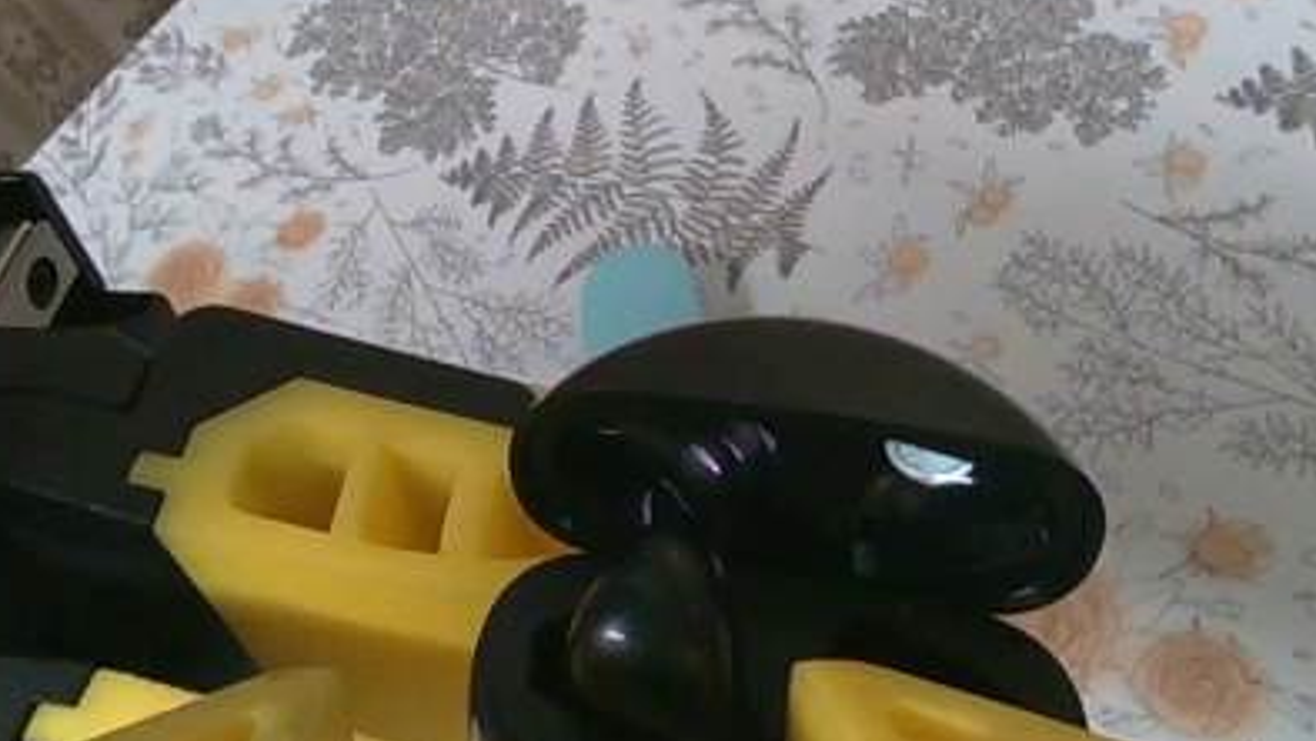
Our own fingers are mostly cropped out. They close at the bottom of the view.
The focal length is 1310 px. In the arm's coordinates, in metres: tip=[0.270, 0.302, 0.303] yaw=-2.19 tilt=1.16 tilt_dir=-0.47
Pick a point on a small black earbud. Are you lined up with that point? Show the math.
Small black earbud: at (652, 639)
Where the gripper would land, going straight down: (574, 729)
Gap right in the image ~ 0.008 m
Gap up in the image ~ 0.004 m
Image right, in the arm's axes = (cos(yaw), sin(yaw)) = (cos(-2.19), sin(-2.19)) = (-0.580, -0.814)
Image up, in the arm's axes = (-sin(yaw), cos(yaw)) = (0.814, -0.580)
Move = gap right * image right + gap up * image up = 0.008 * (-0.580, -0.814) + 0.004 * (0.814, -0.580) = (-0.001, -0.009) m
Target = tip + move = (0.270, 0.302) + (-0.001, -0.009) = (0.269, 0.293) m
Distance to move = sqrt((-0.001)**2 + (-0.009)**2) = 0.009 m
Lined up (within 0.02 m)? 0.009 < 0.02, so yes
